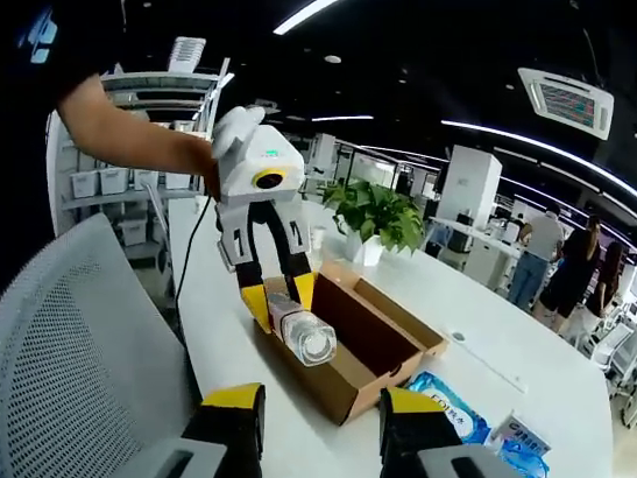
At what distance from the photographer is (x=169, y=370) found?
259 mm

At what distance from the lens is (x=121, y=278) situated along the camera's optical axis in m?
0.22

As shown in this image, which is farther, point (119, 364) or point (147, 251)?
point (147, 251)

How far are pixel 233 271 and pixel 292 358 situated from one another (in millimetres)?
215

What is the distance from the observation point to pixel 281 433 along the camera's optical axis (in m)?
0.25

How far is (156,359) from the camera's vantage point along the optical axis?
0.776 feet

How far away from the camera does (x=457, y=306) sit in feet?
2.36

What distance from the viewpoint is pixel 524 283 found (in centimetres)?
198.5

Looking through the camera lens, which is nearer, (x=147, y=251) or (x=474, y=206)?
(x=147, y=251)

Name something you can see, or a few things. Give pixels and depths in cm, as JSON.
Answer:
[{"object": "shoe box", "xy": [372, 351], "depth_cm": 41.0}, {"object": "foam pump bottle", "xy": [302, 331], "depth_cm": 16.0}]

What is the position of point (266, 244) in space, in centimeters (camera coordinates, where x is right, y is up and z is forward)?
(-19.7, -1.8, 91.2)

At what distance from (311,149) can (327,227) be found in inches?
218.58

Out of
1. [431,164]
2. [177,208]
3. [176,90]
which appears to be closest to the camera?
[177,208]

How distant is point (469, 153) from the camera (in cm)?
464.5

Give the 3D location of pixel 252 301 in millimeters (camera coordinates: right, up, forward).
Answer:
(-59, -54, 206)

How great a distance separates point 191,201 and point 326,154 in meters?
5.28

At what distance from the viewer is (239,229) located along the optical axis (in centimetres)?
22.1

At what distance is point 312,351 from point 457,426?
0.30 metres
